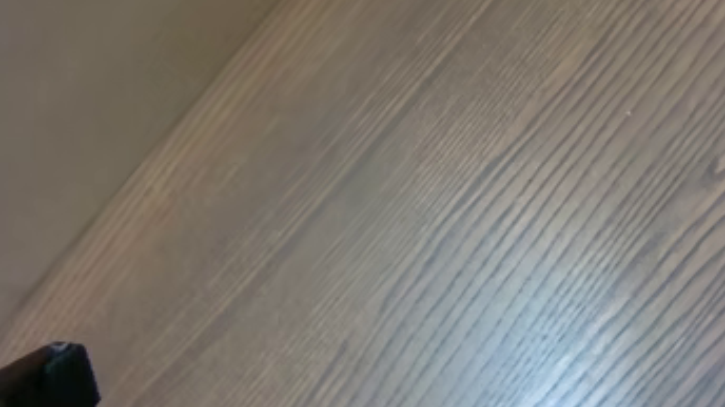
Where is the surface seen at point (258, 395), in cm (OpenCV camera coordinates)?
(-7.3, 13.6, 51.1)

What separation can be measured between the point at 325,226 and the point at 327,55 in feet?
0.47

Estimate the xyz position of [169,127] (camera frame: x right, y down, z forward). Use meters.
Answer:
(-0.168, -0.067, 0.609)

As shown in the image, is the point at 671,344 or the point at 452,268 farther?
the point at 452,268

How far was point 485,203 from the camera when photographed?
0.48m

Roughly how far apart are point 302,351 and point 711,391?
0.880 ft

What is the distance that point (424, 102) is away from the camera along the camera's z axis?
1.692ft

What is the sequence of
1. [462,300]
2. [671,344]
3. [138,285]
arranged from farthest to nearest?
[138,285] > [462,300] > [671,344]

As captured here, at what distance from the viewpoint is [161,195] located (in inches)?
23.43

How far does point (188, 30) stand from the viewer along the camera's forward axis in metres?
0.56

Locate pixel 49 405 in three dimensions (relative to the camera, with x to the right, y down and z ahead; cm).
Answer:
(-4.0, 2.6, 9.2)

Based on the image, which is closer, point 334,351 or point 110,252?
point 334,351

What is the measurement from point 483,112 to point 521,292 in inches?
5.20

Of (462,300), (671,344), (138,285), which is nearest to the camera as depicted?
(671,344)

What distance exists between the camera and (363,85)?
54.1 cm

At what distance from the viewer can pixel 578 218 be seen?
1.469 ft

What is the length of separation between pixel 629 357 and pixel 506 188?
133mm

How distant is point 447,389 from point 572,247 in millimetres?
123

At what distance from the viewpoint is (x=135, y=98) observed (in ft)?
1.87

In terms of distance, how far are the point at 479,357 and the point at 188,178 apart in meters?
0.29

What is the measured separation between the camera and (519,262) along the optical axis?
457 mm

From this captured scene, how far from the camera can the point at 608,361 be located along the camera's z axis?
420mm

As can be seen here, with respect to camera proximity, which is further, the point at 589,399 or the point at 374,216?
the point at 374,216
